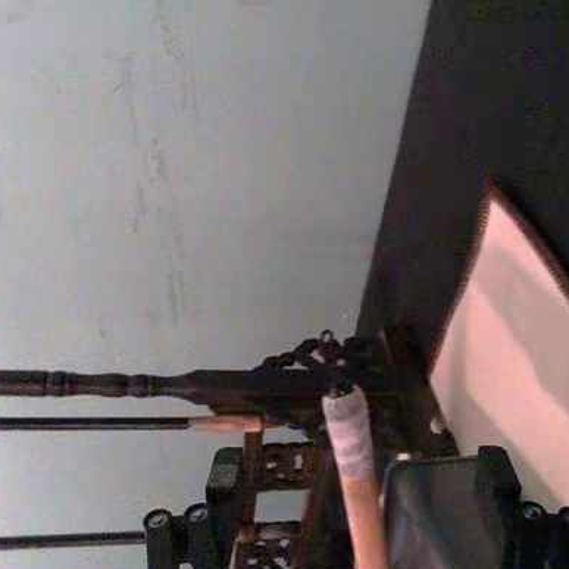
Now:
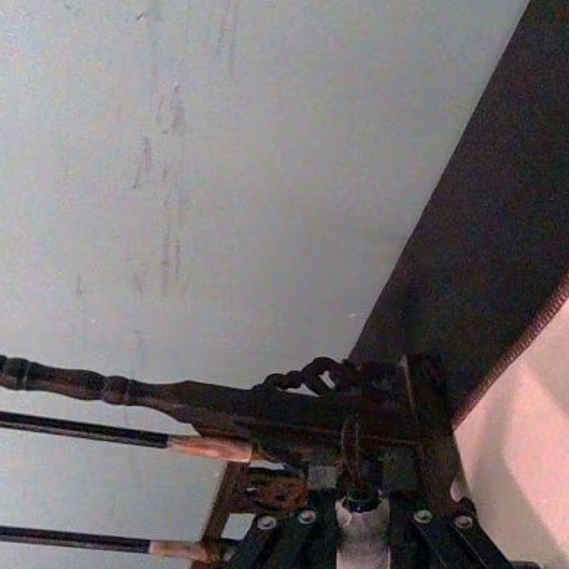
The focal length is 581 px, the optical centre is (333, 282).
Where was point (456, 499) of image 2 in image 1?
[436, 431]
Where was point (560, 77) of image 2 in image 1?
[456, 73]
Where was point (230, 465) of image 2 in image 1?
[246, 438]
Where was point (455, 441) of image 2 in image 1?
[431, 387]
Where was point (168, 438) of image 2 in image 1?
[189, 420]
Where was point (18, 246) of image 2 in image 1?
[44, 300]
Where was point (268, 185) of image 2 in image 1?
[247, 210]
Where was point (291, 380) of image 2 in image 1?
[285, 359]
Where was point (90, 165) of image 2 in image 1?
[95, 218]
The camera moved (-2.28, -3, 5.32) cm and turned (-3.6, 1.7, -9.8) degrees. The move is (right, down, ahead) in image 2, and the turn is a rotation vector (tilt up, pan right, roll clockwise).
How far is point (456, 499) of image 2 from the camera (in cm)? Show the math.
In image 1: (436, 431)
Lens distortion: small
Without the rotation = (436, 431) rotated by (3.6, -1.7, 9.8) degrees = (394, 406)
Shift in y = 406 − 499 = -93 px
Pixels from centre = 406 − 282 = 124 px
Depth = (focal length × move down − pixels from centre × move ahead) ÷ shift = (581 × (-3) − 124 × 5.32) ÷ (-93) = (-1743 − 659.68) ÷ (-93) = -2402.68 ÷ (-93) = 25.8 cm
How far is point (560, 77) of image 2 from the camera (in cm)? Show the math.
In image 1: (456, 73)
Lens distortion: small
Without the rotation = (456, 73) rotated by (3.6, -1.7, 9.8) degrees = (478, 56)
Shift in x = 478 − 560 = -82 px
Pixels from centre = 478 − 333 = 145 px
Depth = (focal length × move right − pixels from centre × move ahead) ÷ shift = (581 × (-2.28) − 145 × 5.32) ÷ (-82) = (-1324.68 − 771.4) ÷ (-82) = -2096.08 ÷ (-82) = 25.6 cm
